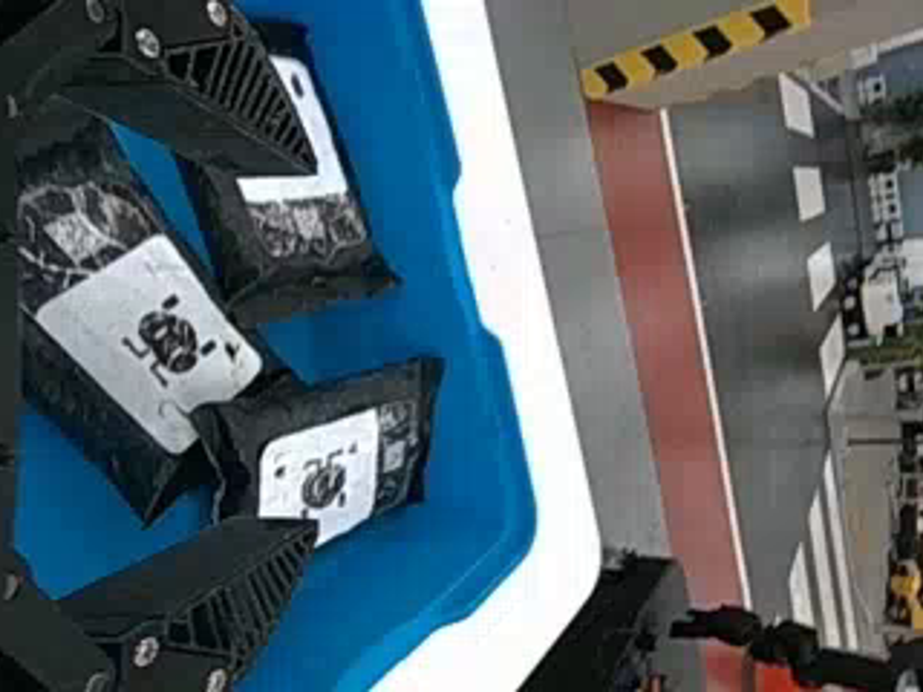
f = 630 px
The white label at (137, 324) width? My estimate is 5.9 centimetres.
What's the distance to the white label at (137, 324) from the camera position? Depth: 22.0 centimetres.
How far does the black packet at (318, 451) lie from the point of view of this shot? Roughly 27.2 centimetres from the viewpoint.
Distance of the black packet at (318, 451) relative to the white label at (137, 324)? Just about 8.8 centimetres.
